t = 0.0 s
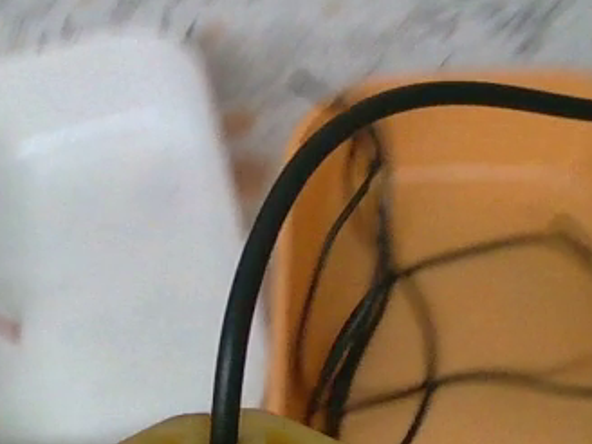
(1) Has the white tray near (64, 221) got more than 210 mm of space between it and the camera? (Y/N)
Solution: Y
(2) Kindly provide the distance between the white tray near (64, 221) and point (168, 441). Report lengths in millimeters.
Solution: 326
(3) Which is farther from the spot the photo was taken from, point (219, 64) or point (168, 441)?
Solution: point (219, 64)
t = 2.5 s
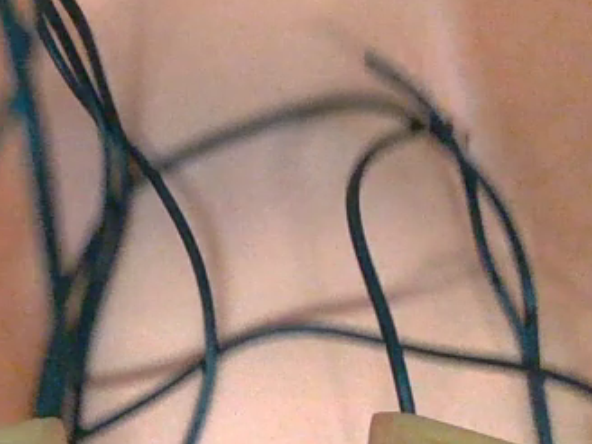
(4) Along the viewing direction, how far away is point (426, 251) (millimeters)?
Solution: 204
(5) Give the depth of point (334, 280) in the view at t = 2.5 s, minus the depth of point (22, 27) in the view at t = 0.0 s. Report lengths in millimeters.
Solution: -279
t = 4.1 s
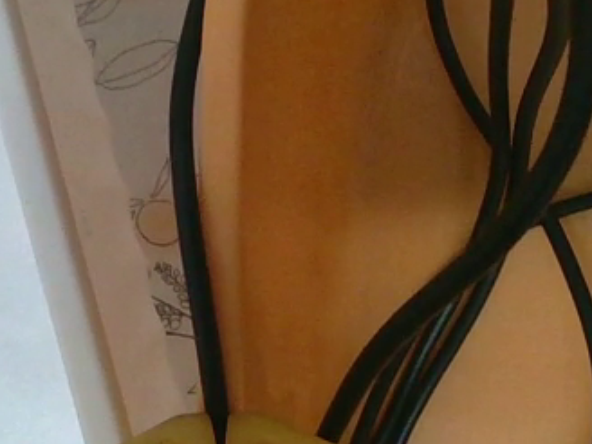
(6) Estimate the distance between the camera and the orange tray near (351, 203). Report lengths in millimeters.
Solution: 147
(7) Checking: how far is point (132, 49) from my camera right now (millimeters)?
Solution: 155
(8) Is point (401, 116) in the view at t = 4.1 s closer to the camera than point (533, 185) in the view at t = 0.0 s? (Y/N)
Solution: Y
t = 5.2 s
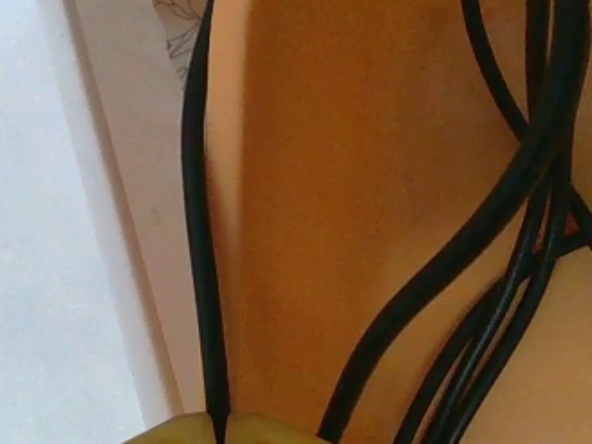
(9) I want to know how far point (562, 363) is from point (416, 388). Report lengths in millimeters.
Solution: 29
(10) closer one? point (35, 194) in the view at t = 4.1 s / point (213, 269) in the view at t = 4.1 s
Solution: point (213, 269) in the view at t = 4.1 s
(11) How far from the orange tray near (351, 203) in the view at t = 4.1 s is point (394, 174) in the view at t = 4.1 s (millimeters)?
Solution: 11
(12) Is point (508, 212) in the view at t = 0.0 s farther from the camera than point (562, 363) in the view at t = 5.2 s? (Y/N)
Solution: Y
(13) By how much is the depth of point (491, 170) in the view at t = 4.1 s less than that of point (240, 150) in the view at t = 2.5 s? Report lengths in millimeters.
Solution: 58
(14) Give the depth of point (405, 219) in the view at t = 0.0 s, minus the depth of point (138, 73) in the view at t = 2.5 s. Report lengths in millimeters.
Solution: 163
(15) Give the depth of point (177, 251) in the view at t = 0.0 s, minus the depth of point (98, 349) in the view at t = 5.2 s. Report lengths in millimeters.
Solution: 179
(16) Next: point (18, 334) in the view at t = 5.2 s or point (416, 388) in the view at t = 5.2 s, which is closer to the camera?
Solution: point (416, 388) in the view at t = 5.2 s
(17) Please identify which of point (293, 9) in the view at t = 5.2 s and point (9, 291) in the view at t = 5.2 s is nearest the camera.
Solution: point (293, 9) in the view at t = 5.2 s
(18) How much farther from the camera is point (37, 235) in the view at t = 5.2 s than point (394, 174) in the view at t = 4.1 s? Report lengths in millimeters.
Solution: 51
